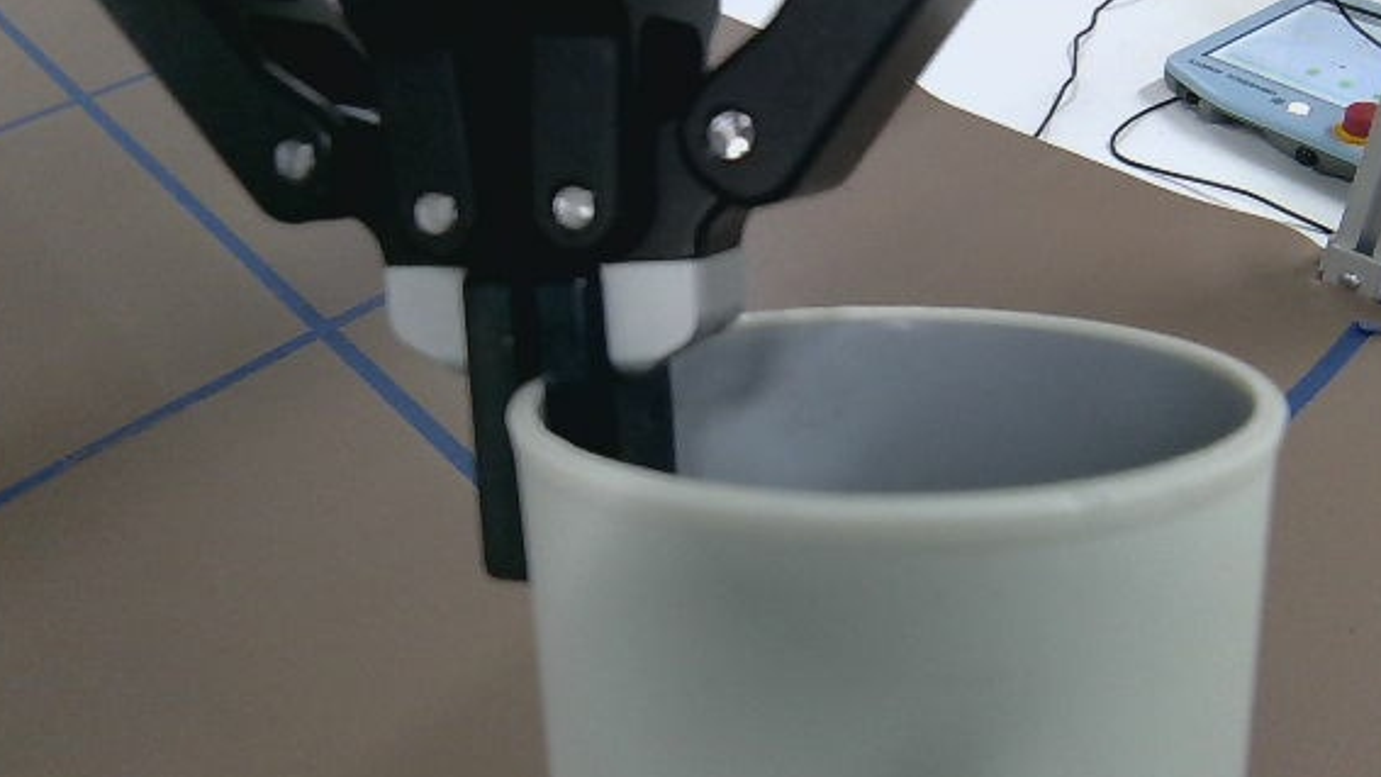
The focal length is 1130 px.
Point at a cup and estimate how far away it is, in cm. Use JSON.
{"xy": [899, 663], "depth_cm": 10.6}
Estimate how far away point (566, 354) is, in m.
0.140
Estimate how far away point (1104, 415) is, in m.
0.150
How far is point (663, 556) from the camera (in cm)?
10.8
